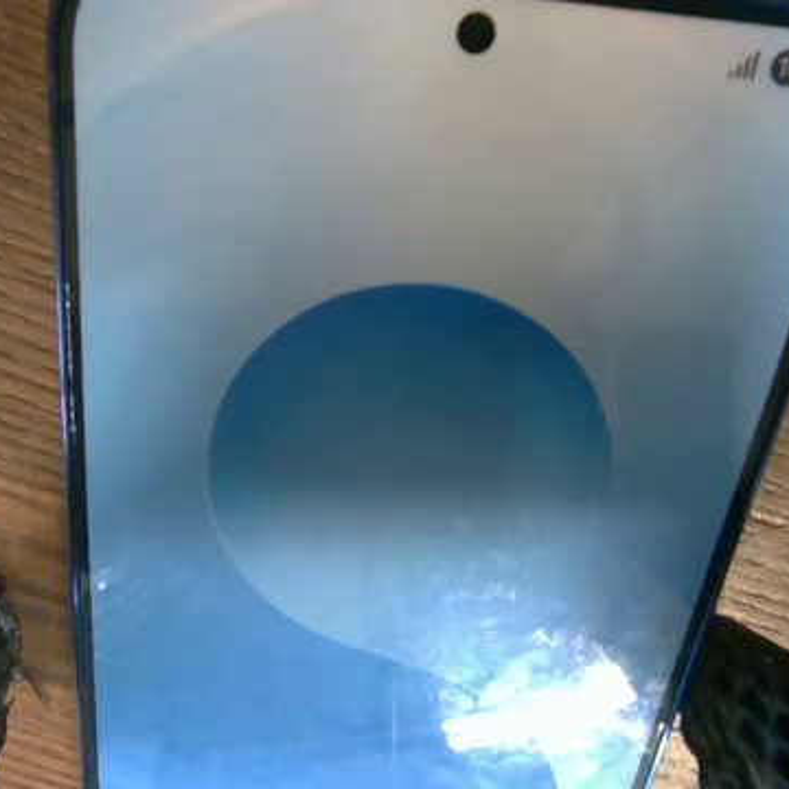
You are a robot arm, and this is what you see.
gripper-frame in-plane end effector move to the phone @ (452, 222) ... right 10 mm, up 57 mm
